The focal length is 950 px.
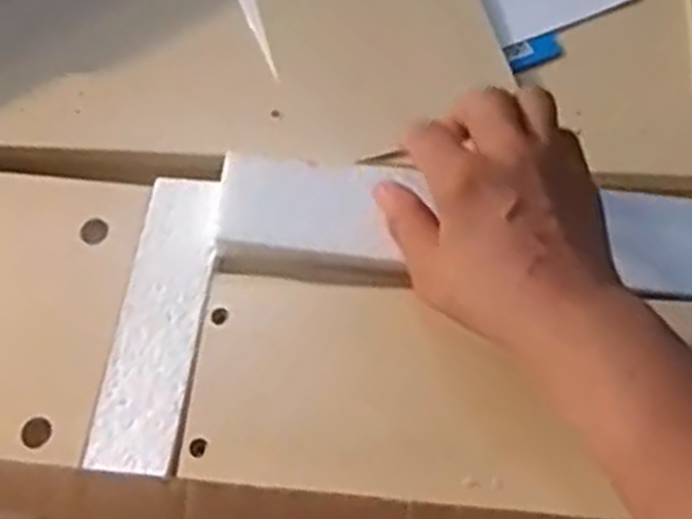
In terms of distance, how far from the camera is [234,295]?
471mm

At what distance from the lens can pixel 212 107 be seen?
520 millimetres

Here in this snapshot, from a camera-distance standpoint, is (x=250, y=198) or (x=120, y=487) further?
(x=250, y=198)

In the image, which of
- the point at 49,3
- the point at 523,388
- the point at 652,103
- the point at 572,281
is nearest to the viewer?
the point at 572,281

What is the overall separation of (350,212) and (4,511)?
0.203 meters

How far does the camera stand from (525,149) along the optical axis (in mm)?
399

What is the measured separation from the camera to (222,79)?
528 mm

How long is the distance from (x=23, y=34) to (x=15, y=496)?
28.1 cm

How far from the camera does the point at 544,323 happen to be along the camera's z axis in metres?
0.362

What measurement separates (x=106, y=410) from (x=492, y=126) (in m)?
0.224

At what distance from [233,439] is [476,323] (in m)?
0.135

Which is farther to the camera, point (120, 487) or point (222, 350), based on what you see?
point (222, 350)

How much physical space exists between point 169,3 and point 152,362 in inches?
8.73

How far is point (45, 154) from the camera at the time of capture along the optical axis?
0.515 meters

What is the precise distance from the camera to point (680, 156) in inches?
19.06

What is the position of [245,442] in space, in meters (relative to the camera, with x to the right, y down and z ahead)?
(-0.047, 0.085, 0.447)

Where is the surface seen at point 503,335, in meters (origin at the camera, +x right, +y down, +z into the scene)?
(0.062, 0.030, 0.375)

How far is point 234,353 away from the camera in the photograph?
0.461 meters

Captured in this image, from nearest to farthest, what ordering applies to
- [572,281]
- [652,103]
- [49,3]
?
[572,281], [652,103], [49,3]

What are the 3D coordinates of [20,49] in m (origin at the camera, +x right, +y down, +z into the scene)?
(-0.190, -0.123, 0.549)

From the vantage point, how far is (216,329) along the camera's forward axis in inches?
18.35

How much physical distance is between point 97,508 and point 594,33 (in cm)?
35.8

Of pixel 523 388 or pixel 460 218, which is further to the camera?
pixel 523 388
